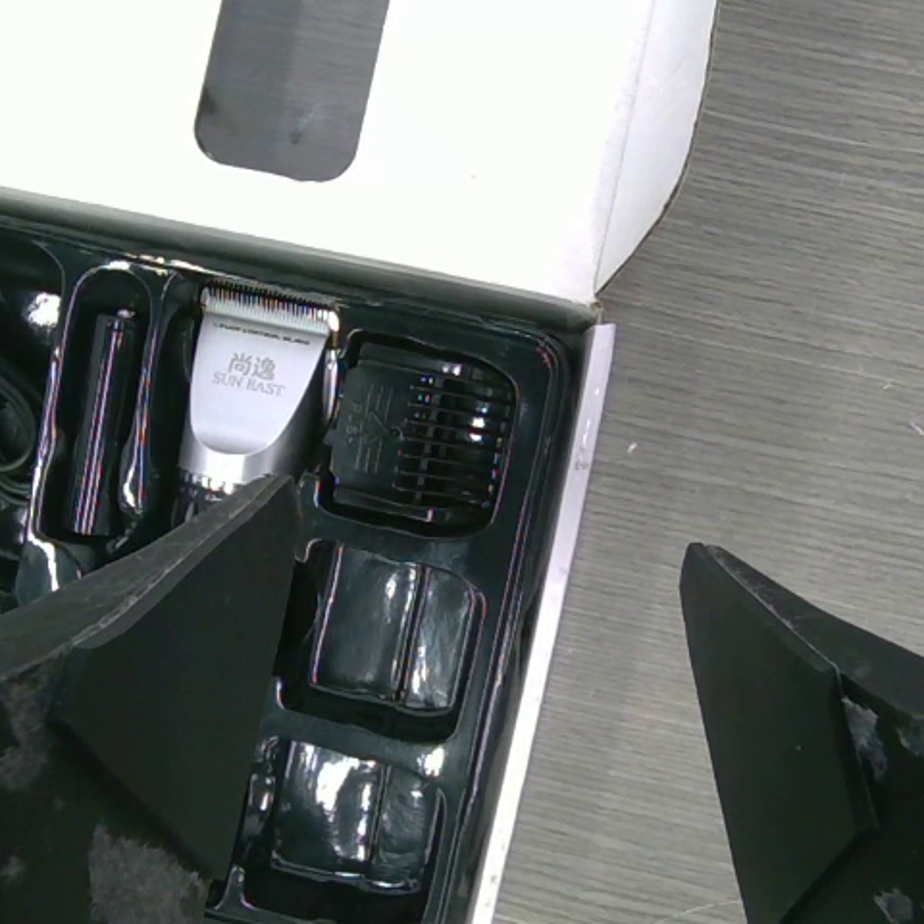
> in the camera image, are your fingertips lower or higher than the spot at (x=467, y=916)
The fingertips are higher in the camera image.
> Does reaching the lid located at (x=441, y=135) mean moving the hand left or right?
Easy: left.
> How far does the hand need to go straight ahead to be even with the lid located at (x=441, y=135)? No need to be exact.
Roughly 13 centimetres ahead of the tips.
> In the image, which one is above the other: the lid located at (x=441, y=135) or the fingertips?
The lid located at (x=441, y=135) appears above the fingertips in the image.
